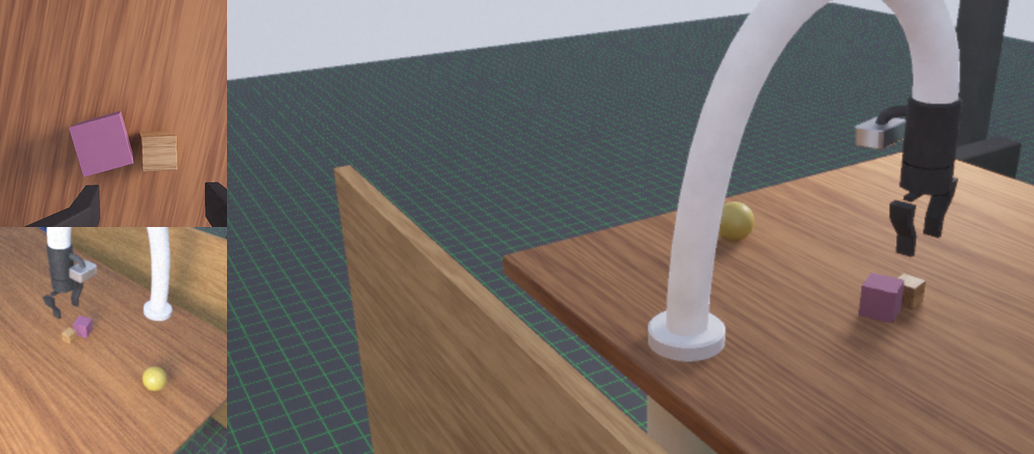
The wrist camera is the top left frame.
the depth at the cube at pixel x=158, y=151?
That's 176 millimeters.
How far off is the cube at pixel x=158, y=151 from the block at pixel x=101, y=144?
They're about 49 millimeters apart.
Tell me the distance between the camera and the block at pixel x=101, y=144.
About 167 millimeters.
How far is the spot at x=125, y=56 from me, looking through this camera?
Looks like 203 millimeters.
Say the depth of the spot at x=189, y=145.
Its depth is about 204 millimeters.
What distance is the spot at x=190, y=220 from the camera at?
It's roughly 209 millimeters from the lens.
